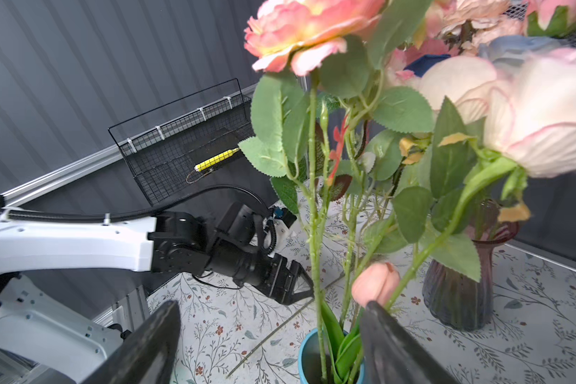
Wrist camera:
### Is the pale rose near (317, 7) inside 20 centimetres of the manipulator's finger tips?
Yes

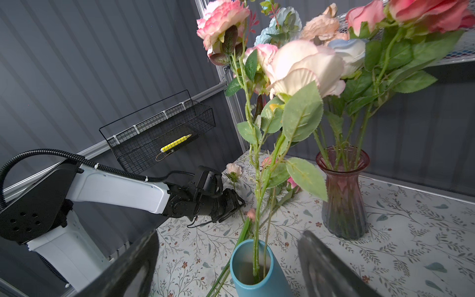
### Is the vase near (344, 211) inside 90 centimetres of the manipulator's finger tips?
Yes

